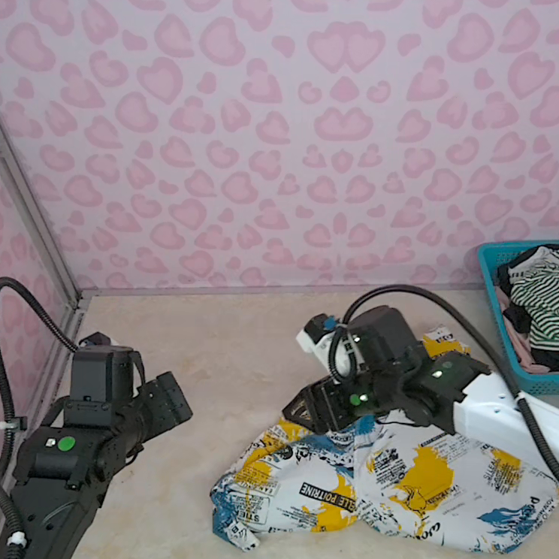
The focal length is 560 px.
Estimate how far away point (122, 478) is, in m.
0.955
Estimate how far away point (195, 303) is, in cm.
122.1
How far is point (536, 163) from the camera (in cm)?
104.0
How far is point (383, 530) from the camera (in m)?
0.872
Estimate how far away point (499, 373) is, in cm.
59.1
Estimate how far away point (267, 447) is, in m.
0.941
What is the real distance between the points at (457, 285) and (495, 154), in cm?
32.7
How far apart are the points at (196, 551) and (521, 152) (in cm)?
88.8
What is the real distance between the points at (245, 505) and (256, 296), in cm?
50.0
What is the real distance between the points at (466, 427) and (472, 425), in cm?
0.7
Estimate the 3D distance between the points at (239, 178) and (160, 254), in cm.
25.9
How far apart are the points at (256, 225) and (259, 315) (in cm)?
19.1
